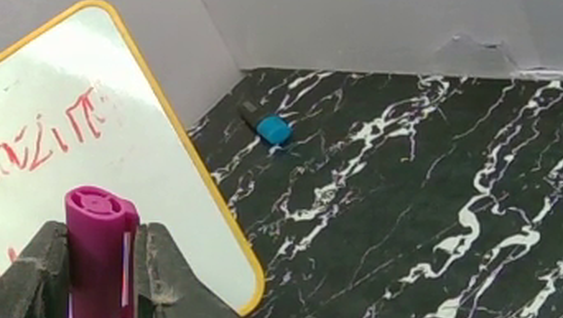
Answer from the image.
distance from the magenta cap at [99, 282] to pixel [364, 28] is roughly 66 cm
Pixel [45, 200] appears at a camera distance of 54 cm.
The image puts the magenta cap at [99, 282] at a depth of 14 cm.
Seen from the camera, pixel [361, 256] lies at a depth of 57 cm.
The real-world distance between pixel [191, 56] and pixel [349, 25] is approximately 22 cm.
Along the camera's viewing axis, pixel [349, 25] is 78 cm out.
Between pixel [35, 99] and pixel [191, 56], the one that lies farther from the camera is pixel [191, 56].
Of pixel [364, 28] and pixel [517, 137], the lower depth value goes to pixel [517, 137].
